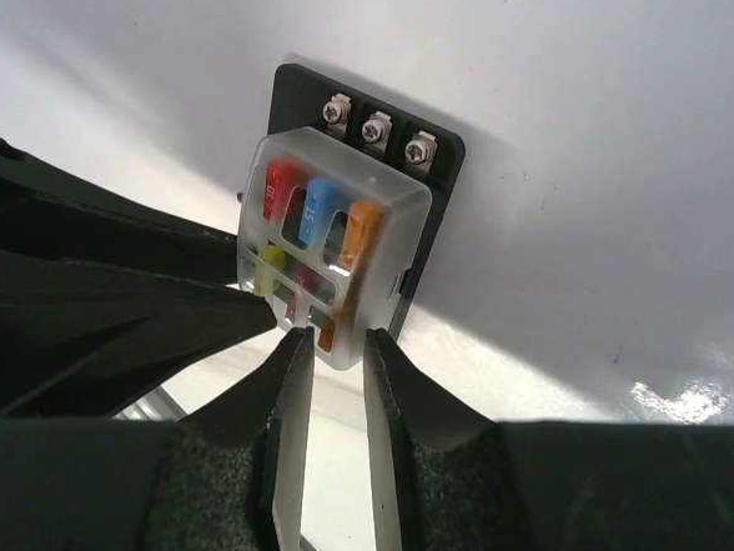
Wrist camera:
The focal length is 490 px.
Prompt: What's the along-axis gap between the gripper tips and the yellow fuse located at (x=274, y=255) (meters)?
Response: Around 0.022 meters.

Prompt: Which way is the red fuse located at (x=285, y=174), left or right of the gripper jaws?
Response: Left.

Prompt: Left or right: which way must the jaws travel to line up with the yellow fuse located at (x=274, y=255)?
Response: Left.

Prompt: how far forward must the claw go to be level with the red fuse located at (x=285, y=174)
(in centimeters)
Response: Around 3.1 centimeters.

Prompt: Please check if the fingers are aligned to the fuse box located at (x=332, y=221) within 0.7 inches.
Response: No.

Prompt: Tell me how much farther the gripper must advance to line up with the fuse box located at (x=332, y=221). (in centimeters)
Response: Around 1.7 centimeters.

